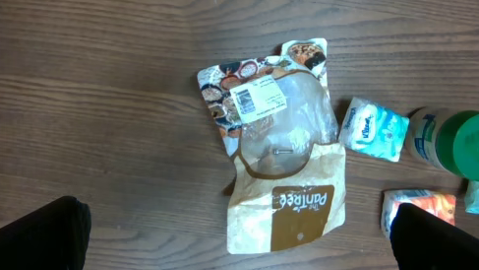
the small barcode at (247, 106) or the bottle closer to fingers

The small barcode

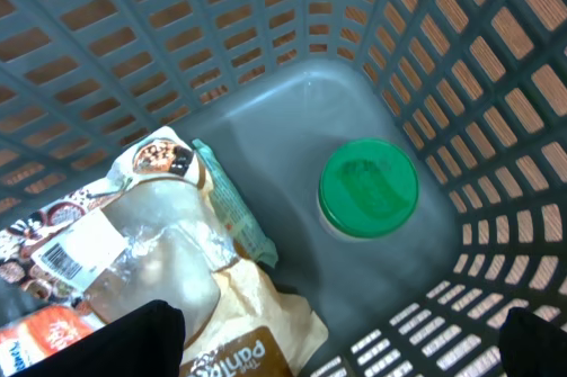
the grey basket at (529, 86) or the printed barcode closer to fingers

The grey basket

